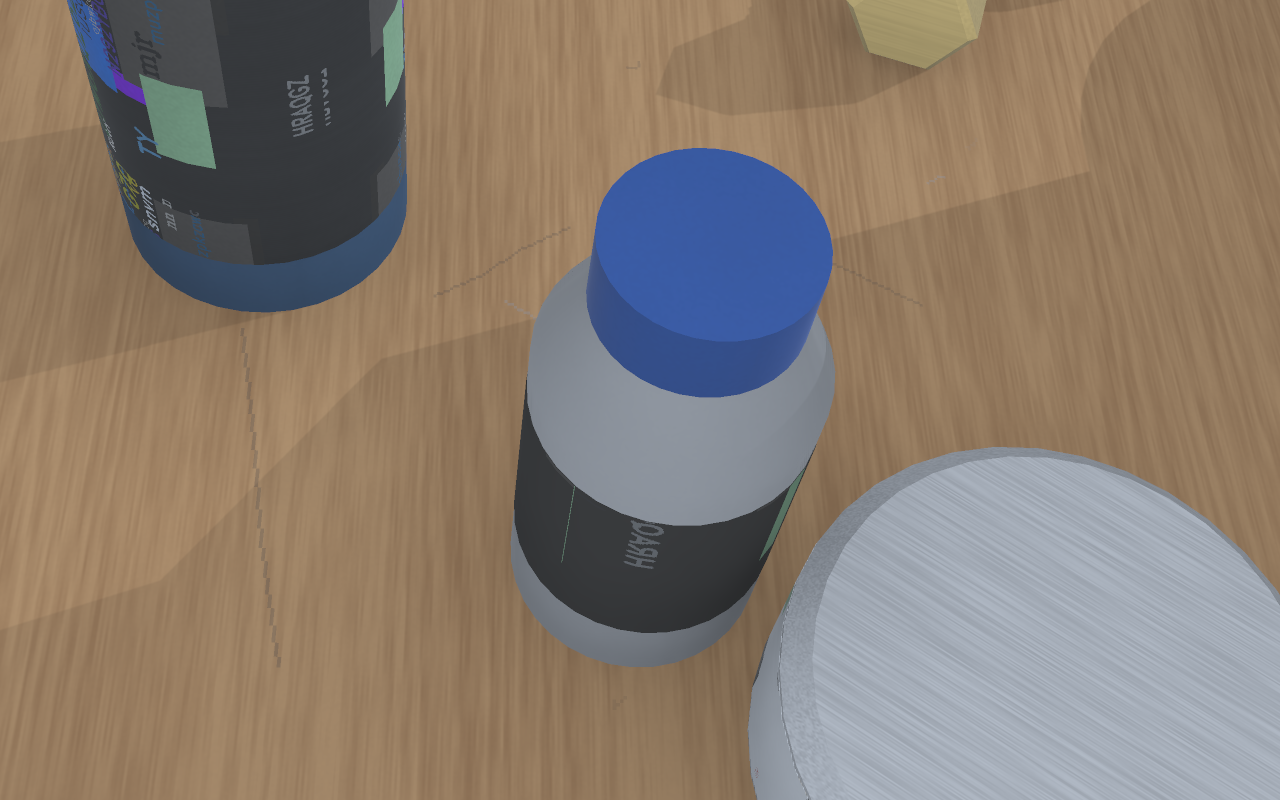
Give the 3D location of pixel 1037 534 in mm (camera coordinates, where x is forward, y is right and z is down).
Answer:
(238, 62, 21)

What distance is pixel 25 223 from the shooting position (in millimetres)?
288

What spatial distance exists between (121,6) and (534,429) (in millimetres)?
86

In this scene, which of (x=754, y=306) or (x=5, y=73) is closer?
(x=754, y=306)

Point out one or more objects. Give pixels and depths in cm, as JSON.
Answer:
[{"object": "bottle", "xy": [671, 407], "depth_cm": 19.7}]

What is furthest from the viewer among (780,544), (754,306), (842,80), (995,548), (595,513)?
(842,80)

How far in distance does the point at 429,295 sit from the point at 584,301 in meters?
0.094

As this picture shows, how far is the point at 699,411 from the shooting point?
19.7 centimetres

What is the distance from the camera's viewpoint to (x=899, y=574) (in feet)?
0.761

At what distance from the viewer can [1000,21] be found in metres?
0.347

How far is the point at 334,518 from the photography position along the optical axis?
0.868ft

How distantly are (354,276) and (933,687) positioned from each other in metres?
0.132

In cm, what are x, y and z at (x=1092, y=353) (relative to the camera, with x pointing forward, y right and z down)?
(30.1, 8.9, -0.9)

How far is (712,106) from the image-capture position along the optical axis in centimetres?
32.3

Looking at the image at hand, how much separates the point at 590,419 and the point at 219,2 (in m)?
0.081

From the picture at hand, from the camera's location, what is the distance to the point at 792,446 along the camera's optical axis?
0.680 feet

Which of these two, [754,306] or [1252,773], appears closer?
[754,306]

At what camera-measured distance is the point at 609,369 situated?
0.198 meters
